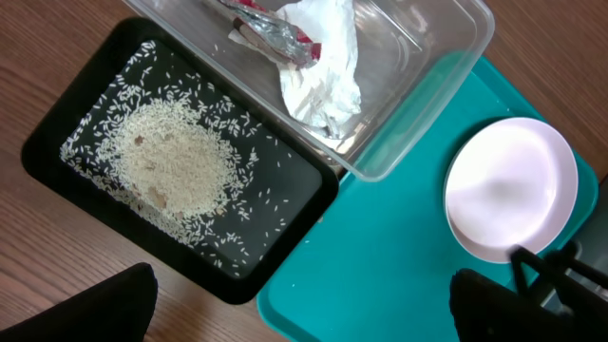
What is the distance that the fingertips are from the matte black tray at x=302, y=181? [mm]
The gap is 271 millimeters.
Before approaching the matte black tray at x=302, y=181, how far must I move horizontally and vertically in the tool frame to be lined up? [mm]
Go 3 millimeters to the left and 99 millimeters down.
